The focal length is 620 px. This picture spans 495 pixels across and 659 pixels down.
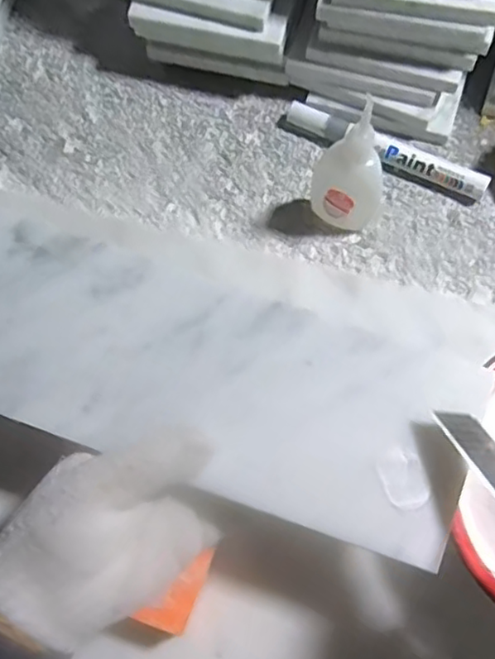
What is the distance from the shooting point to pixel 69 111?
46.6 centimetres

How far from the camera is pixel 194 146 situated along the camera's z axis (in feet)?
1.502

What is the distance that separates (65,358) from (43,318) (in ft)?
0.082

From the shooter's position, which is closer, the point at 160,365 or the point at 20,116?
the point at 160,365

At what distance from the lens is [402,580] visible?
326mm

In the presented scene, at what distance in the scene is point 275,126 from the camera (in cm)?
46.3

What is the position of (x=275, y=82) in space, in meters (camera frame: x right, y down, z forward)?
(0.020, -0.170, 0.467)

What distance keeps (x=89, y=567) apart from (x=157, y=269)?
15.1cm

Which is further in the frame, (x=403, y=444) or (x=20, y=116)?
(x=20, y=116)

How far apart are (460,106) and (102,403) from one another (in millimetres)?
337

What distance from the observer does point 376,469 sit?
28.3 centimetres

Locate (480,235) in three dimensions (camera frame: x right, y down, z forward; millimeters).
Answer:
(157, -61, 430)

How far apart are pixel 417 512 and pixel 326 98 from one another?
0.306 m

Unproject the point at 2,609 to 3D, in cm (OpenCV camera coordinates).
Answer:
(-10.9, 12.4, 25.6)

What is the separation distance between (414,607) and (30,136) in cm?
40.1

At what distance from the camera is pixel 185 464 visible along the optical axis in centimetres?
27.1

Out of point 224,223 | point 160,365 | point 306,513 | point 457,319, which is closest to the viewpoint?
point 306,513

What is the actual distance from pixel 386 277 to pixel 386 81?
0.429 feet

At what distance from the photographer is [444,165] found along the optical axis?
43.3 cm

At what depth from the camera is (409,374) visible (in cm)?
30.0

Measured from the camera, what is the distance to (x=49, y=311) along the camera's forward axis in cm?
31.8

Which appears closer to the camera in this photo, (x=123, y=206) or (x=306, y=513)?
(x=306, y=513)

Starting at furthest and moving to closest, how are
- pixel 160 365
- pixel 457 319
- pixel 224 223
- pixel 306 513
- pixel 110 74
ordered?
pixel 110 74, pixel 224 223, pixel 457 319, pixel 160 365, pixel 306 513
